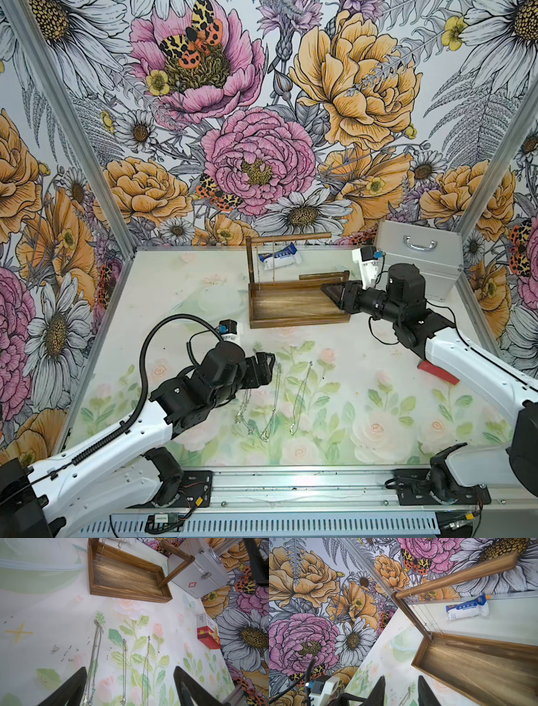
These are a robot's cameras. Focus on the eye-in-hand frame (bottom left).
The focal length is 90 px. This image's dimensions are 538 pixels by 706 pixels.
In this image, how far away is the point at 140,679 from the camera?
0.796ft

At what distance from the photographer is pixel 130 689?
0.22 metres

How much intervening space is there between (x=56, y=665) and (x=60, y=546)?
27.7 cm

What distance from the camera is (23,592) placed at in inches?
7.16

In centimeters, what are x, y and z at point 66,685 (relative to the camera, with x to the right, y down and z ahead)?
(-4.8, 4.5, 6.8)

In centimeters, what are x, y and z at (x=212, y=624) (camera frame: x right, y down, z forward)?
(40.9, 2.7, 47.3)

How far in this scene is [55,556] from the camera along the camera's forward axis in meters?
0.24

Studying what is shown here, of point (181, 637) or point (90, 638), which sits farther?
point (181, 637)

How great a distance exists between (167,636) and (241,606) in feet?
1.72

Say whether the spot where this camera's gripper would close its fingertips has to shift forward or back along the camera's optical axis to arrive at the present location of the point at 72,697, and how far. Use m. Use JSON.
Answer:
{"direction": "back", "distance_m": 0.021}

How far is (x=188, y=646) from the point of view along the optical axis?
1.274 ft

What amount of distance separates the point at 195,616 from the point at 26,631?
2.073 feet

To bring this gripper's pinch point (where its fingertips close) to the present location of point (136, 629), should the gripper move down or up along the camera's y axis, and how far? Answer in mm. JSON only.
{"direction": "up", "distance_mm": 22}

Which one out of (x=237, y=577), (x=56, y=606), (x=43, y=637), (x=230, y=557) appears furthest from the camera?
(x=230, y=557)

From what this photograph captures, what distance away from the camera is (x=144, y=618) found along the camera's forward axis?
319 millimetres

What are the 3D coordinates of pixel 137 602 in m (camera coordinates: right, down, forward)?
(0.019, -0.054, 0.325)

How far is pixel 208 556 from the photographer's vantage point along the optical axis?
38.5cm

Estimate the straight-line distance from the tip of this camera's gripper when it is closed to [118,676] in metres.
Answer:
0.14

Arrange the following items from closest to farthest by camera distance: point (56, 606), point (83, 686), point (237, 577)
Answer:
point (83, 686)
point (56, 606)
point (237, 577)

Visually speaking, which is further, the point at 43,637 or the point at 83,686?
the point at 43,637

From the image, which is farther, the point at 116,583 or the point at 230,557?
the point at 230,557

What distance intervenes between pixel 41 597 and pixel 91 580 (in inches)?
4.16

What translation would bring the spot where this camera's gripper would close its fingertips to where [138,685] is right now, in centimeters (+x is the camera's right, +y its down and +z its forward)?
(1.6, 10.4, 13.8)

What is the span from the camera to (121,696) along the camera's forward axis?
207mm

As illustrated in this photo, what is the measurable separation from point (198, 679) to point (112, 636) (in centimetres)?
36.7

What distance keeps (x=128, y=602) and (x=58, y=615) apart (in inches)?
7.22

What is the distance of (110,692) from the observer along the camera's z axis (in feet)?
0.66
